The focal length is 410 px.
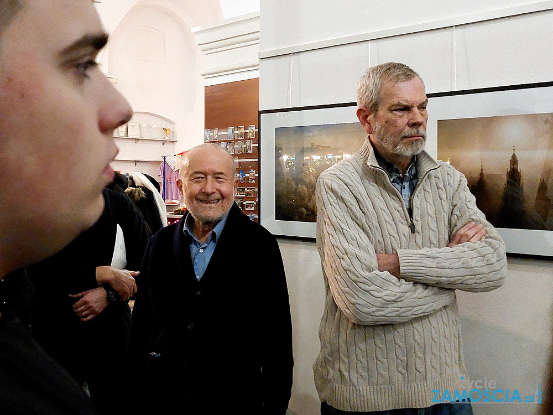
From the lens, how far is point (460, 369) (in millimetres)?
1657

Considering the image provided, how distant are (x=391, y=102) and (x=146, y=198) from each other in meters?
2.47

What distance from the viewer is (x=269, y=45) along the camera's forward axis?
2967 mm

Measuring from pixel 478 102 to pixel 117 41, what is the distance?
28.3 ft

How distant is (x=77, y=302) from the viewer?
2096 mm

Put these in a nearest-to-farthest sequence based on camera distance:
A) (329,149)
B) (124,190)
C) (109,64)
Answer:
(329,149) → (124,190) → (109,64)

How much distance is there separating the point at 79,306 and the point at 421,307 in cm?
163

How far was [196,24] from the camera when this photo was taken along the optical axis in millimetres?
9789

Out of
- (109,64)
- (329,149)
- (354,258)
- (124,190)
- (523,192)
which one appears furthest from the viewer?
(109,64)

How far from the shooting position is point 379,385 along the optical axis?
1604mm

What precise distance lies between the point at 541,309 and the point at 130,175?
10.6 ft

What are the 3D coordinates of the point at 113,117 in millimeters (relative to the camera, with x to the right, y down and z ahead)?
(-163, -90, 414)

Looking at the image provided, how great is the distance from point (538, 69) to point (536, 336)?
133cm

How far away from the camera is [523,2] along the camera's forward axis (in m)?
2.08

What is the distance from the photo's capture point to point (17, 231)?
0.37m

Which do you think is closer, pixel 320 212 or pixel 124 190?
pixel 320 212

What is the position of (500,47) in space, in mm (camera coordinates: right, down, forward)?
(1150, -818, 2125)

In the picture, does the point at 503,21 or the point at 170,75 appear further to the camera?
the point at 170,75

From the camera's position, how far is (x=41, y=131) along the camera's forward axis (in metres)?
0.35

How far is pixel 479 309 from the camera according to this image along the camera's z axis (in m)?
2.18

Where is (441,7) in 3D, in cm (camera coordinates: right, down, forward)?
(92, -111, 230)

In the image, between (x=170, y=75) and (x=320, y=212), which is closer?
(x=320, y=212)

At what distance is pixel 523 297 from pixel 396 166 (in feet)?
3.36
